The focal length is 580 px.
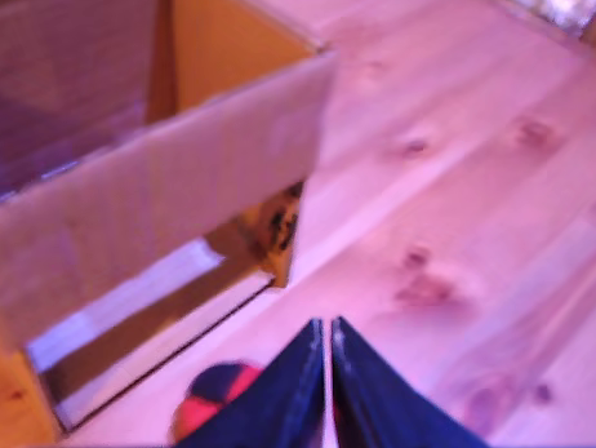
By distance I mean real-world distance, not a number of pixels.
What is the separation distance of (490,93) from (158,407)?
0.376 meters

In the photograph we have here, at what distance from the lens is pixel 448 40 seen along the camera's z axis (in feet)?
1.806

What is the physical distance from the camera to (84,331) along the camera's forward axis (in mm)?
312

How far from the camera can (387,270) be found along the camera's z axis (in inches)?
14.99

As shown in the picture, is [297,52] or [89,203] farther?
[297,52]

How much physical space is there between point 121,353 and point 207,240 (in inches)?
3.12

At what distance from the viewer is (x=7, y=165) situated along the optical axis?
0.971 feet

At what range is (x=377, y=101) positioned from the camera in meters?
0.484

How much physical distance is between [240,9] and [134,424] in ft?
0.697

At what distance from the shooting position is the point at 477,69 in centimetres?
52.8

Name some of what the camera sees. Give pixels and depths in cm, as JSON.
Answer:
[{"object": "footbag", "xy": [212, 398], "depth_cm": 29.0}]

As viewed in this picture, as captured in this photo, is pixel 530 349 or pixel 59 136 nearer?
pixel 59 136

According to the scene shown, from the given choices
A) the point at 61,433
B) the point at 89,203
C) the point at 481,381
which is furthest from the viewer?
the point at 481,381

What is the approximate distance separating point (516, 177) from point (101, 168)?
1.137 ft

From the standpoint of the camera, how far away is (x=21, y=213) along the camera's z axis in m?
0.180

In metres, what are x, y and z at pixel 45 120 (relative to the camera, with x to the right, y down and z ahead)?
(-0.127, -0.052, 0.295)

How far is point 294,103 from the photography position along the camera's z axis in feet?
0.785

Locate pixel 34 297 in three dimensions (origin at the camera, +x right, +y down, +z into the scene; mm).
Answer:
(-94, 26, 211)
